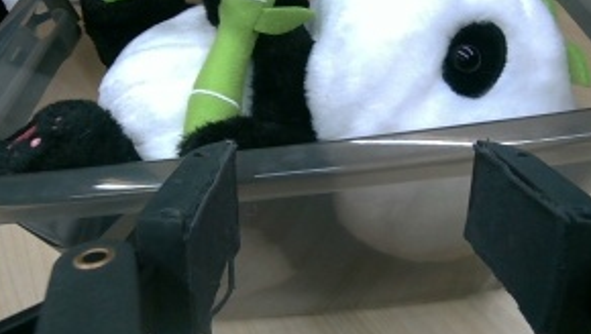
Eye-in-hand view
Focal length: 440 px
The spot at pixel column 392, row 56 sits 15.4 cm from the camera.
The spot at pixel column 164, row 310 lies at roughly 7.1 cm from the camera.
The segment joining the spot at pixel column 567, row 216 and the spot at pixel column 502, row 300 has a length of 15.9 cm.
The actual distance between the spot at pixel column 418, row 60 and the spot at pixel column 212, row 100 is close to 7.7 cm.
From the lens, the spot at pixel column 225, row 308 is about 20.8 cm away.
